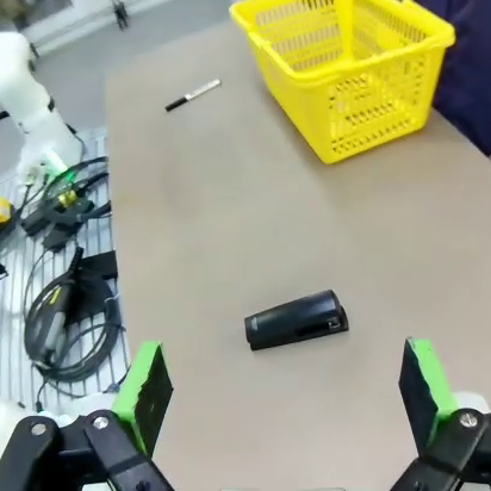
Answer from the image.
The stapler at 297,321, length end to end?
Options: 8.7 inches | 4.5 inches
4.5 inches
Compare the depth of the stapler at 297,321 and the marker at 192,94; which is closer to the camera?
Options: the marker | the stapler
the stapler
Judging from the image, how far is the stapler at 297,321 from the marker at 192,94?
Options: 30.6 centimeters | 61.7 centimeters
61.7 centimeters
